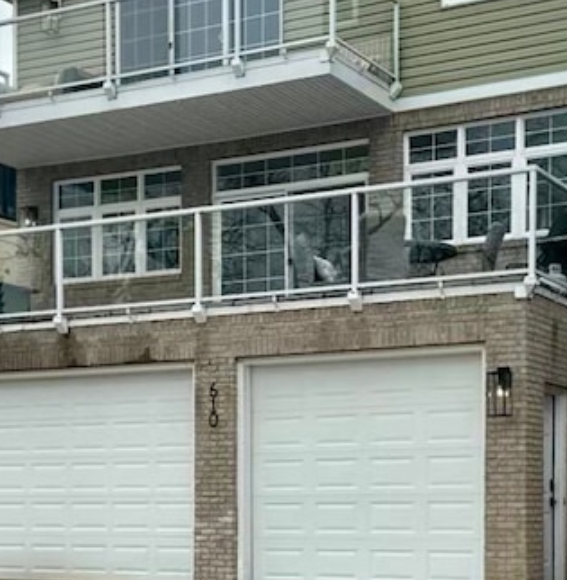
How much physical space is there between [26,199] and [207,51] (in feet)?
14.3

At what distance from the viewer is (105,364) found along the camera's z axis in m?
15.4

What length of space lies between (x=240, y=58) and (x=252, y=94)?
456 millimetres

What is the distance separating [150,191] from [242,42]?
323 centimetres

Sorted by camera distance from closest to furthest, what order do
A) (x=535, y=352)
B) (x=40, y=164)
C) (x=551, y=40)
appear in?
(x=535, y=352) → (x=551, y=40) → (x=40, y=164)

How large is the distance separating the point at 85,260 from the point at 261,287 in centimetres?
255

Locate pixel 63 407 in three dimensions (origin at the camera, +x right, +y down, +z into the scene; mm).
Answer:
(-2448, 1307, 15782)

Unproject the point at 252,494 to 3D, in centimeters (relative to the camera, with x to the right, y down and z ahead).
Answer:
(-31, 208, 1447)

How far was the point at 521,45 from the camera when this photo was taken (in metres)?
16.0

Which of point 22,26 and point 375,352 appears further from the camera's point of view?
point 22,26

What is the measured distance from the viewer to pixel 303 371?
1429cm

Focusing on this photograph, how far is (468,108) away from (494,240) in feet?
11.4

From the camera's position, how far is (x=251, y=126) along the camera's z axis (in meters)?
17.3

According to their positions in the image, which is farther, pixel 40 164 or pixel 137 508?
pixel 40 164

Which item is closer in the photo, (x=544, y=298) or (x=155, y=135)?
(x=544, y=298)

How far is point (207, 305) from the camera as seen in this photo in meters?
14.7

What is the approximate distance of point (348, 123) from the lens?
17.0 metres

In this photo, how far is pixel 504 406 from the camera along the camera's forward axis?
508 inches

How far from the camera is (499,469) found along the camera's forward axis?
42.4 feet

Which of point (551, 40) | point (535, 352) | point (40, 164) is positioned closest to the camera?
point (535, 352)

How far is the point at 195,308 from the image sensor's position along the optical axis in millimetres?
14722

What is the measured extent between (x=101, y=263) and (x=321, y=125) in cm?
332

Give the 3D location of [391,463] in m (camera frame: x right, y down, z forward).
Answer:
(1.05, 1.68, 13.69)
